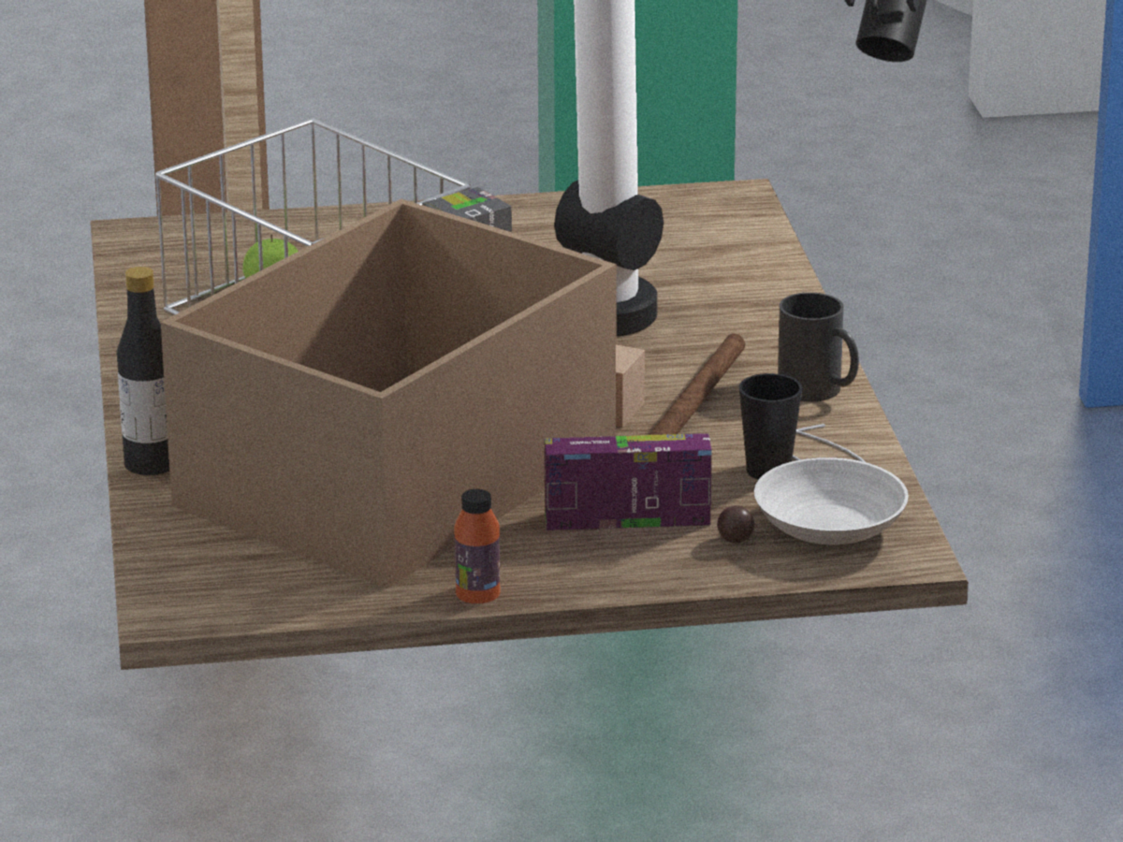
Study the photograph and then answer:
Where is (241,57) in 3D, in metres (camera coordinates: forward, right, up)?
(5.298, -0.473, 0.539)

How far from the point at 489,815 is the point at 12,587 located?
950mm

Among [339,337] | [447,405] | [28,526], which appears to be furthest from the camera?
[28,526]

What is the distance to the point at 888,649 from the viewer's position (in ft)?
16.961

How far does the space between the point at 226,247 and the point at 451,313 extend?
403 millimetres

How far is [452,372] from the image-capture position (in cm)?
368.0

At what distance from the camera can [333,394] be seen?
3.633m

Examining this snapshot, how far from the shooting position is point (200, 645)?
3606 mm

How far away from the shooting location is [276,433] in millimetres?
3708

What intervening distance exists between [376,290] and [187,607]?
1.741 feet

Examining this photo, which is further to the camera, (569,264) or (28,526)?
(28,526)

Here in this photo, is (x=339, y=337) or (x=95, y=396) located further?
(x=95, y=396)

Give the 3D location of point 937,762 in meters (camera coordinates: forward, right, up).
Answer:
(4.903, 0.515, -0.468)

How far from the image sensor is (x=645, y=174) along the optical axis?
581.0 centimetres

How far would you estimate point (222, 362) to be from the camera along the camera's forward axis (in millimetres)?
3717

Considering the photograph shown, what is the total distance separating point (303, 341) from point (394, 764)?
1.109 meters

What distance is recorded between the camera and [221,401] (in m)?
3.741
